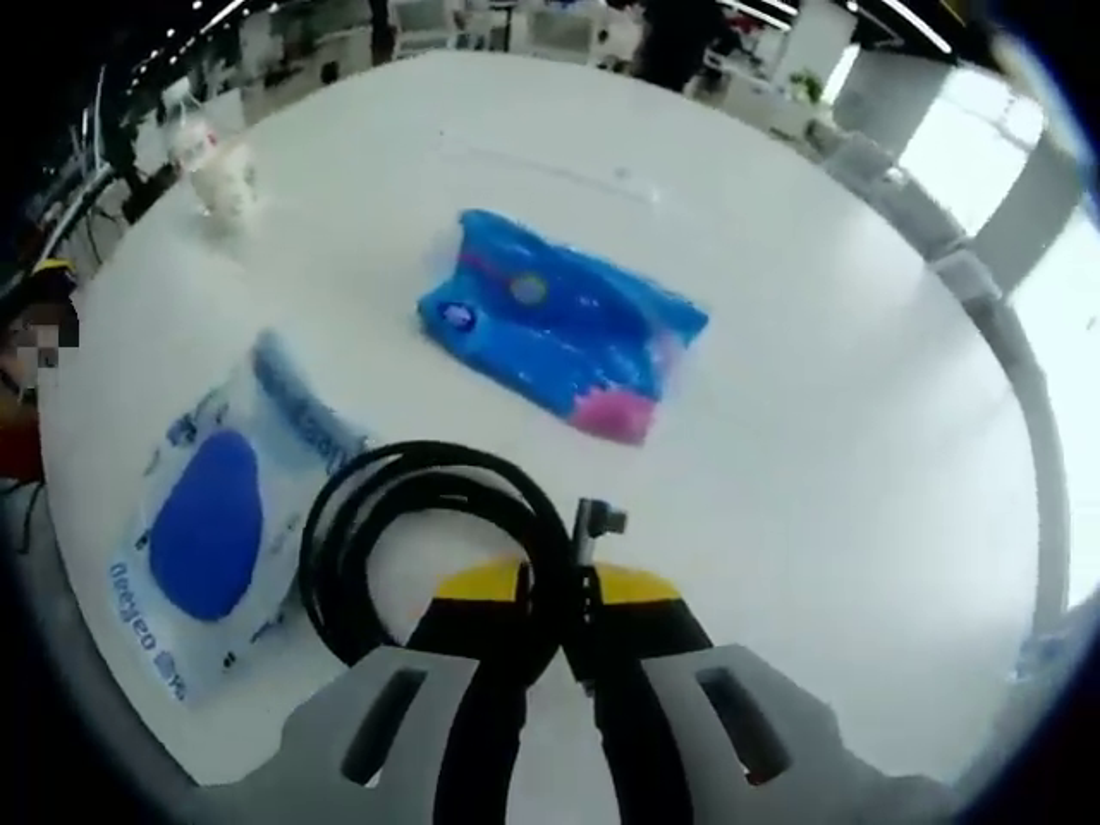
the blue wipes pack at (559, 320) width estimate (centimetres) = 7
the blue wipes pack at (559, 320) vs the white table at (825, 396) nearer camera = blue wipes pack
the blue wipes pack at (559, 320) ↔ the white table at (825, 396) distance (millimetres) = 193
